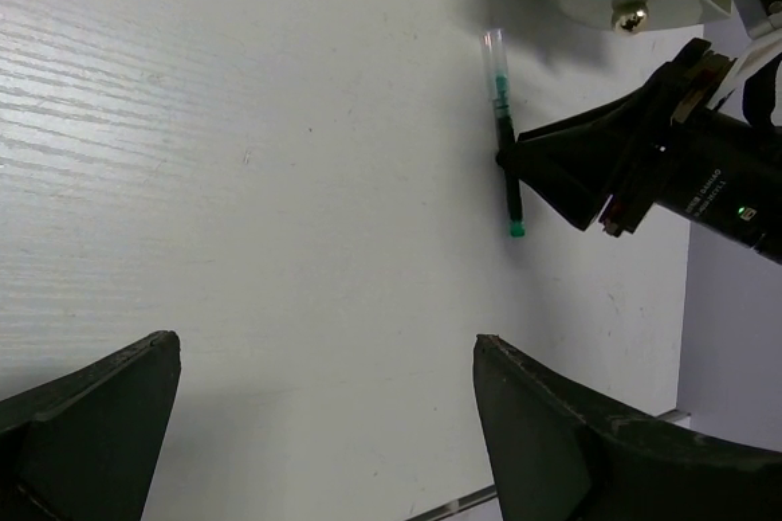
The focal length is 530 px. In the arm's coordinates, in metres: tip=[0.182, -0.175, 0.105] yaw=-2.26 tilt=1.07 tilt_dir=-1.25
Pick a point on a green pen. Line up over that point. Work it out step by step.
Green pen: pixel (494, 46)
Going straight down, the gripper lands at: (172, 317)
Gap right in the image ≈ 0.224 m
Gap up in the image ≈ 0.168 m
Image right, in the arm's axes = (cos(yaw), sin(yaw)) = (cos(-2.26), sin(-2.26)) = (-0.636, -0.772)
Image up, in the arm's axes = (-sin(yaw), cos(yaw)) = (0.772, -0.636)
Move = gap right × image right + gap up × image up = 0.224 × (-0.636, -0.772) + 0.168 × (0.772, -0.636) = (-0.013, -0.280) m
New position = tip + move = (0.182, -0.175) + (-0.013, -0.280) = (0.169, -0.455) m
Distance to move = √((-0.013)² + (-0.280)²) = 0.280 m
Lined up before the move (within 0.02 m)? 0.280 ≥ 0.02, so no
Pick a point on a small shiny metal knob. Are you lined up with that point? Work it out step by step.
Small shiny metal knob: pixel (631, 15)
Going straight down, the gripper lands at: (172, 317)
Gap right in the image ≈ 0.290 m
Gap up in the image ≈ 0.189 m
Image right, in the arm's axes = (cos(yaw), sin(yaw)) = (cos(-2.26), sin(-2.26)) = (-0.636, -0.772)
Image up, in the arm's axes = (-sin(yaw), cos(yaw)) = (0.772, -0.636)
Move = gap right × image right + gap up × image up = 0.290 × (-0.636, -0.772) + 0.189 × (0.772, -0.636) = (-0.039, -0.344) m
New position = tip + move = (0.182, -0.175) + (-0.039, -0.344) = (0.143, -0.519) m
Distance to move = √((-0.039)² + (-0.344)²) = 0.346 m
Lined up (within 0.02 m)? 0.346 ≥ 0.02, so no
